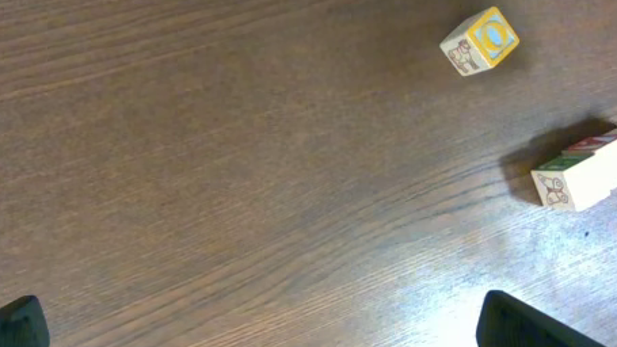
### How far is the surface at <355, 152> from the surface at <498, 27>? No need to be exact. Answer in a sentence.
It comes to 124 millimeters.

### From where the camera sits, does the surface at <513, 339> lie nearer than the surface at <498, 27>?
yes

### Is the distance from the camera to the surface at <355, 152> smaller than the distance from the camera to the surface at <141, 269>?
no

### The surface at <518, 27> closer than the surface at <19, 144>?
no

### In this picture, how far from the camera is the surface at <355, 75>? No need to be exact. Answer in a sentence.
Its depth is about 304 millimeters.

